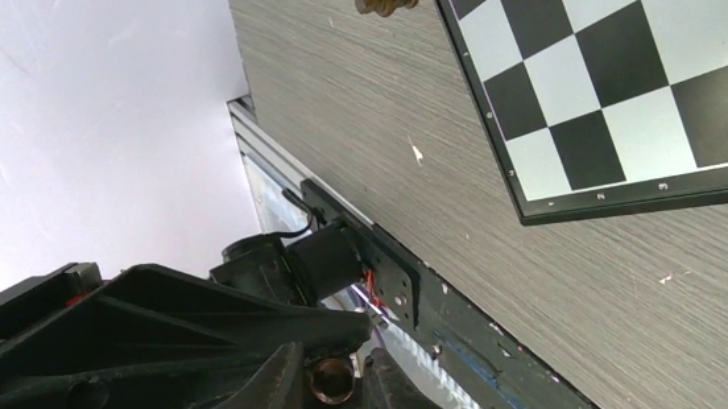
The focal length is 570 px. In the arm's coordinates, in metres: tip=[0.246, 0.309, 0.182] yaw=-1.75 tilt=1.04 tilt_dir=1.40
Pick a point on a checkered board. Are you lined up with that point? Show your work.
Checkered board: at (687, 79)
Going straight down, the gripper lands at: (709, 159)
Error right in the image: about -0.020 m
Error up in the image: about 0.021 m
Image right, in the arm's axes = (cos(yaw), sin(yaw)) = (cos(-1.75), sin(-1.75)) = (-0.178, -0.984)
Image up, in the arm's axes = (-sin(yaw), cos(yaw)) = (0.984, -0.178)
Move = error right * image right + error up * image up = -0.020 * (-0.178, -0.984) + 0.021 * (0.984, -0.178) = (0.024, 0.016) m
New position = tip + move = (0.246, 0.309) + (0.024, 0.016) = (0.270, 0.325) m
Length of the move = sqrt(0.024^2 + 0.016^2) = 0.029 m
Lined up (within 0.02 m)? 0.029 >= 0.02, so no
